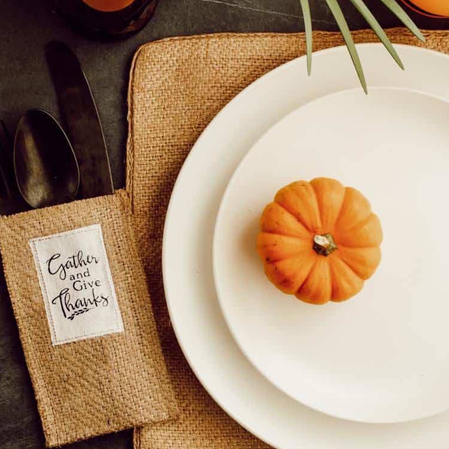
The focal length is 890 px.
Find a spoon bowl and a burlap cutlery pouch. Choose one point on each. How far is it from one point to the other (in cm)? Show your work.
Spoon bowl: pixel (44, 160), depth: about 56.9 cm
Burlap cutlery pouch: pixel (85, 317), depth: about 56.9 cm
Gap in the image plane: about 10.3 cm
Depth gap = 56.9 - 56.9 = 0.0 cm
Straight-line distance = sqrt(gap in the image plane^2 + depth gap^2) = sqrt(10.3^2 + 0.0^2) = 10.3 cm
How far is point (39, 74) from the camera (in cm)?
58.2
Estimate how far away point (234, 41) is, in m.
0.58
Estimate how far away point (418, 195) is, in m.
0.56
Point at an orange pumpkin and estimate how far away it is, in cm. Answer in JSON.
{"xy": [318, 240], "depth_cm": 51.3}
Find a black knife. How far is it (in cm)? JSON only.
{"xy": [80, 119], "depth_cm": 57.8}
